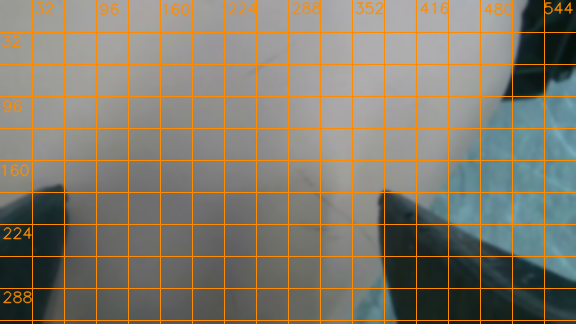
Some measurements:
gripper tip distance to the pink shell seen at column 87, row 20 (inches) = 3
